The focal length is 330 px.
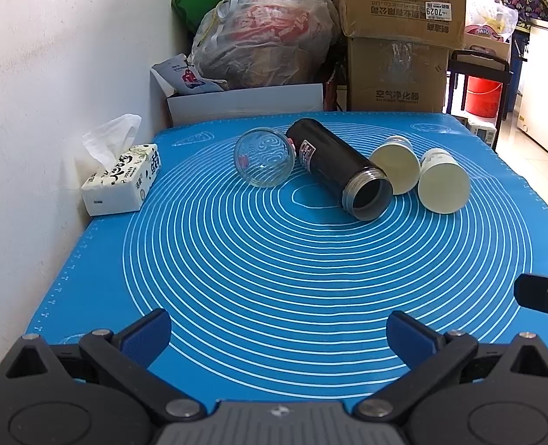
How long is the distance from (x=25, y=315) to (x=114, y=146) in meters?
0.276

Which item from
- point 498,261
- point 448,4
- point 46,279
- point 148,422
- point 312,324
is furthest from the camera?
point 448,4

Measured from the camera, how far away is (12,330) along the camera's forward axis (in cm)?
26.9

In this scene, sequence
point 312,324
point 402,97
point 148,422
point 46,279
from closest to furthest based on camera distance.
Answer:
point 148,422 < point 312,324 < point 46,279 < point 402,97

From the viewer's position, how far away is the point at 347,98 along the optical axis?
76.7cm

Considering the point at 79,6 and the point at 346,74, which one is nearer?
the point at 79,6

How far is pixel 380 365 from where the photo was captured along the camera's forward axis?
0.229 meters

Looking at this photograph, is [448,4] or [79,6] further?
[448,4]

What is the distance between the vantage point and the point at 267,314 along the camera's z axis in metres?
0.283

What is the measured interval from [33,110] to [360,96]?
683 mm

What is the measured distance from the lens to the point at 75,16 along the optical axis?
365 mm

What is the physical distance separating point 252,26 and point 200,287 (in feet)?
2.087

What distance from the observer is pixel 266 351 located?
252 mm

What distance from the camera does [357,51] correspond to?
668 millimetres

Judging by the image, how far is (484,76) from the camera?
66.4 centimetres

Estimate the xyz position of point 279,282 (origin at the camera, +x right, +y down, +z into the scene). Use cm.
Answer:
(0.5, 5.8, 31.3)

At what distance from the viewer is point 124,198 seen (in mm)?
425

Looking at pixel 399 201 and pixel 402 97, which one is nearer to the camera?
pixel 399 201

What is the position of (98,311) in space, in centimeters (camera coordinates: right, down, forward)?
(-18.3, 9.1, 29.6)

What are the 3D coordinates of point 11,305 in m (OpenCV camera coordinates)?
(-0.302, 0.091, 0.275)

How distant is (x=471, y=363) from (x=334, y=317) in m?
0.200

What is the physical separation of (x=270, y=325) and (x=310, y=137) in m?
0.268

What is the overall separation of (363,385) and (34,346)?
21.9cm
